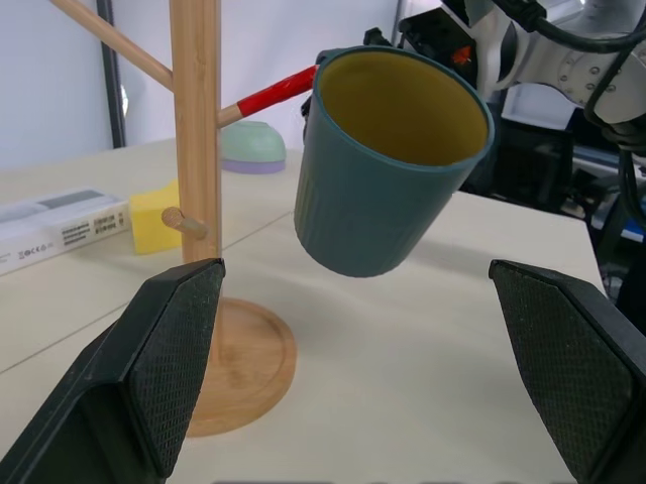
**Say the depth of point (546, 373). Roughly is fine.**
Roughly 75 mm.

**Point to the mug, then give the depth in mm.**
(388, 166), 159 mm

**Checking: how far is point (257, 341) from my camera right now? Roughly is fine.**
Around 294 mm.

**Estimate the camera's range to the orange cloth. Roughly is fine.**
No orange cloth in view, so I can't say.

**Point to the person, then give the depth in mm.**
This photo doesn't show any person.

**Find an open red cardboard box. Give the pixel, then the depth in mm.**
I don't see any open red cardboard box in this image.

